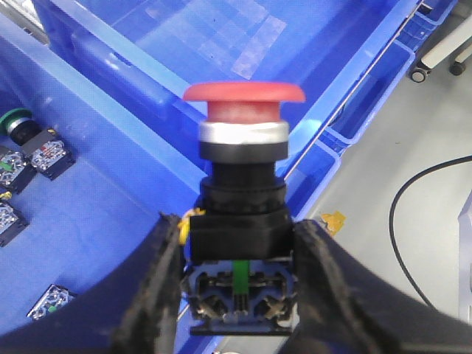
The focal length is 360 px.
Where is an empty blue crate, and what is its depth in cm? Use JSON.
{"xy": [155, 30], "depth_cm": 50.6}
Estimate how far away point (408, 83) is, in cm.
157.0
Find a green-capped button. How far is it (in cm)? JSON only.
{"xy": [18, 122], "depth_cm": 38.2}
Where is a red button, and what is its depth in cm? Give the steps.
Location: (243, 91)
Edges: (244, 82), (244, 123)
Apparent span = 123 - 82 = 41 px
Real span: about 1.2 cm
Depth = focal length * real span / apparent span = 360 * 1.2 / 41 = 10.5 cm
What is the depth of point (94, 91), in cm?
26.8
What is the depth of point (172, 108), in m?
0.31
